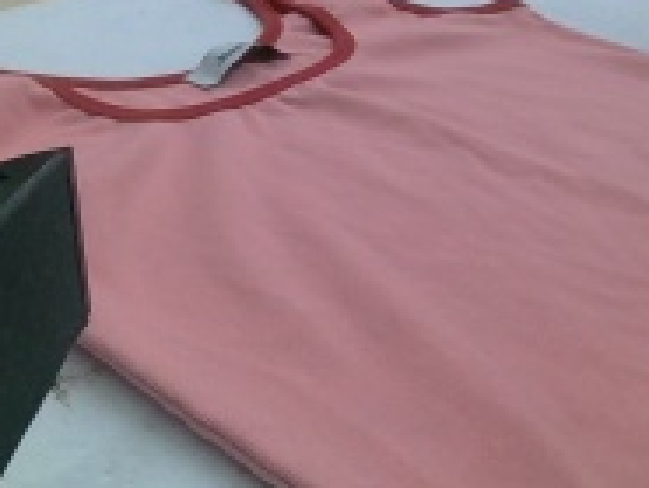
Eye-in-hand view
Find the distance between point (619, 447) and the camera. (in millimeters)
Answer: 175 mm
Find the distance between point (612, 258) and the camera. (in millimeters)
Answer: 236 mm
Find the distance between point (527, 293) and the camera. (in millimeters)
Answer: 219 mm
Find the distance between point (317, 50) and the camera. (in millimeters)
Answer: 367 mm
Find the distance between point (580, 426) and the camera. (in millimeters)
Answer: 179 mm
